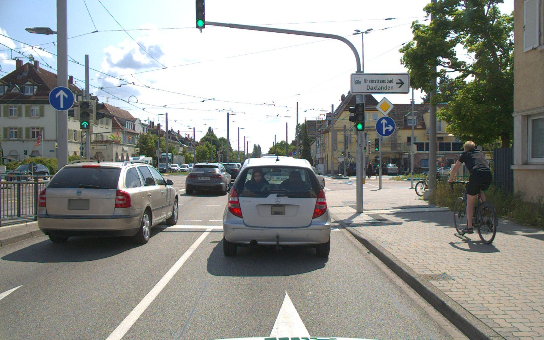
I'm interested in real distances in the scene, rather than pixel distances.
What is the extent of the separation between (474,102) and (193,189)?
12190 millimetres

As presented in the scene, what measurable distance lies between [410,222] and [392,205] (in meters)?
4.23

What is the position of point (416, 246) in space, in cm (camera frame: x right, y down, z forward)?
(235, 126, 766)

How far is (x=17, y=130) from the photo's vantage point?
65.7 metres

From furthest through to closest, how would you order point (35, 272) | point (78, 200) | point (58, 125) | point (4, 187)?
point (58, 125) > point (4, 187) > point (78, 200) > point (35, 272)

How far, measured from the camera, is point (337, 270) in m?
6.55

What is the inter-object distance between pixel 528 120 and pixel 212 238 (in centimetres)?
934

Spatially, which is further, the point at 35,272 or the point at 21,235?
the point at 21,235

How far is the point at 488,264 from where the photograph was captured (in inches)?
247

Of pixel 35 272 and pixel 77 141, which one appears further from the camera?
pixel 77 141

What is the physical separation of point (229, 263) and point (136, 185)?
2.05m

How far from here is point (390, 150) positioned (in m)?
65.9

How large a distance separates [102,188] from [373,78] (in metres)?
9.37

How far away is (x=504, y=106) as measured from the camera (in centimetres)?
1617

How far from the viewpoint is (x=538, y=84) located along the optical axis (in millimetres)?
11960

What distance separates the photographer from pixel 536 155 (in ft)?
40.8

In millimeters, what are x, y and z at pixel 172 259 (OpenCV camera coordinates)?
(-1599, 1352, 7046)

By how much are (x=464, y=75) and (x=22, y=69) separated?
69.9 m

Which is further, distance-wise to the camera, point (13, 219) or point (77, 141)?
point (77, 141)

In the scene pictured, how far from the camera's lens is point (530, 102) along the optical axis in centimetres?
1231

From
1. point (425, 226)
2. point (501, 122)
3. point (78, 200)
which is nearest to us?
point (78, 200)

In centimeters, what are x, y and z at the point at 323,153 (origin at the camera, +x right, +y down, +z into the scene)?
(751, -202, 7360)

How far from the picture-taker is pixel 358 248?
830cm
